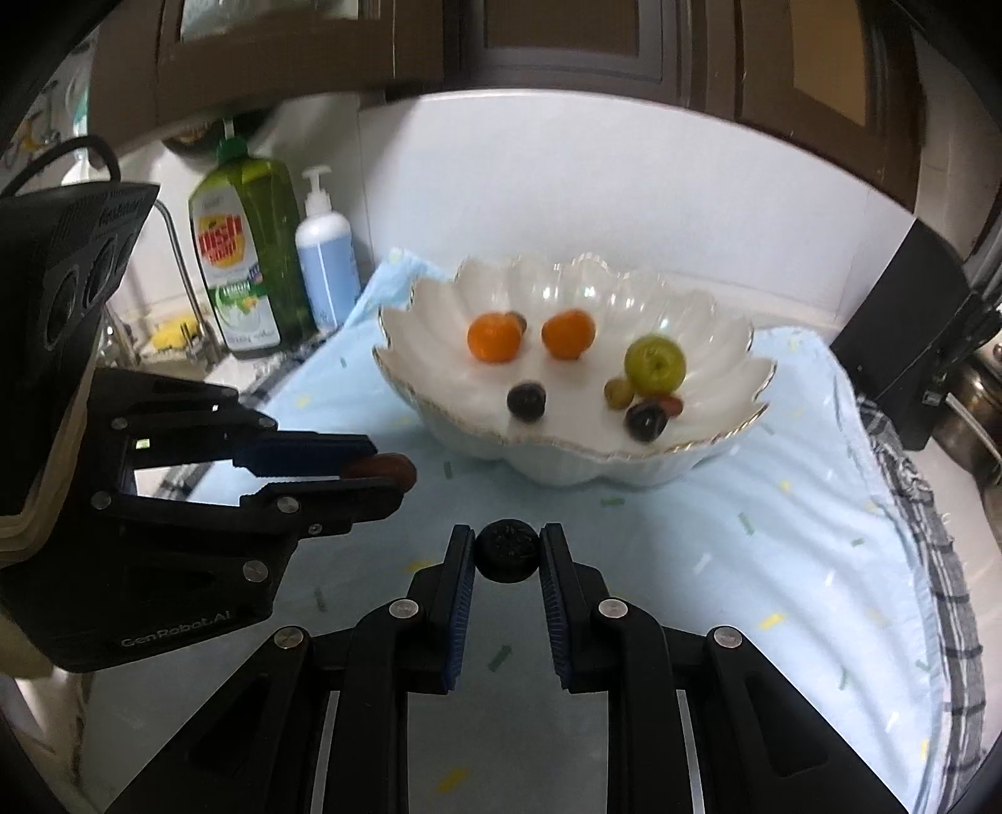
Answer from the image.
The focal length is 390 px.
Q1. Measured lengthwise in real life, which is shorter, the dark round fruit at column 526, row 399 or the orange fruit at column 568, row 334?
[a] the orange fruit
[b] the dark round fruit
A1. b

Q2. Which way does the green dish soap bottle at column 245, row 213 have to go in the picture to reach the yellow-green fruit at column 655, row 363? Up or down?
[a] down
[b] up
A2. a

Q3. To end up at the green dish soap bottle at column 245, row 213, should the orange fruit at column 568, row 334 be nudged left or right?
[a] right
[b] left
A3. b

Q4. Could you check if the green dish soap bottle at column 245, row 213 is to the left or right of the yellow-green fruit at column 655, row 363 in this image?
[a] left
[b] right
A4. a

